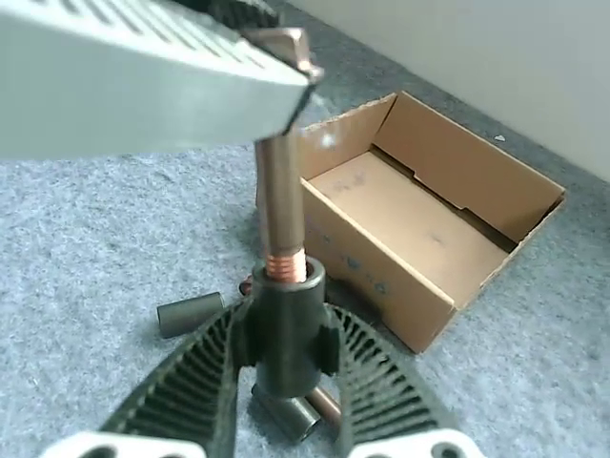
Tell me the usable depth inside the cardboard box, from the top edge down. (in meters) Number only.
0.050
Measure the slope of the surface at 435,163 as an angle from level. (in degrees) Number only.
67
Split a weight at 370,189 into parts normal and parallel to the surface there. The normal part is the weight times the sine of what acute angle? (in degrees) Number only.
89
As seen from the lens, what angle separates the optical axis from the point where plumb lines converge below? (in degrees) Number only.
44
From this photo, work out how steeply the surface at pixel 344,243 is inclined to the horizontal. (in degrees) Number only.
88
